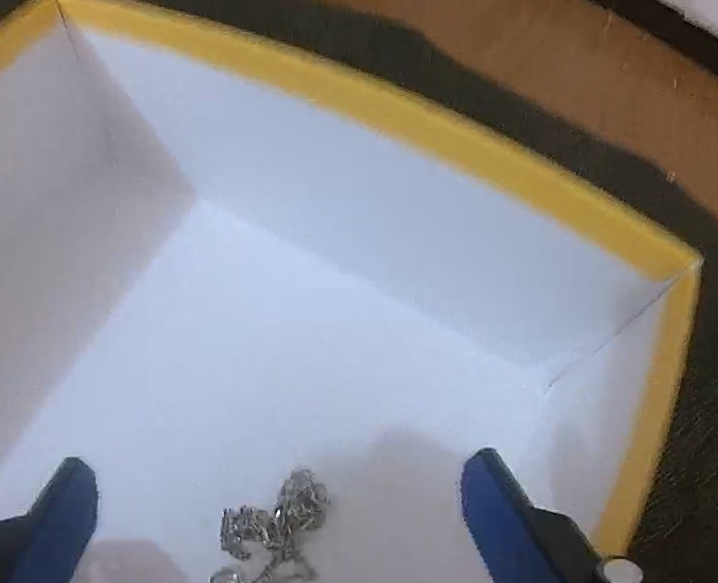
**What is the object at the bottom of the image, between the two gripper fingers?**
A tangled silver chain-like item

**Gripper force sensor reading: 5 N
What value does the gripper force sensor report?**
The gripper force sensor reports 5 N.

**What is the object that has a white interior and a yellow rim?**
The object is an open box.

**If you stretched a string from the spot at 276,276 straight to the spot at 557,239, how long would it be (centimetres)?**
The 3D distance between the spot at 276,276 and the spot at 557,239 comes to 12.2 centimeters.

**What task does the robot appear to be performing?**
Picking up a silver chain-like item

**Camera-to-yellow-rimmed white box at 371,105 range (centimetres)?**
Looking through the camera, the yellow-rimmed white box at 371,105 is about 15.7 centimeters away.

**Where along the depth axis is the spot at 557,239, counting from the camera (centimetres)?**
The camera sees the spot at 557,239 at a depth of 15.9 centimeters.

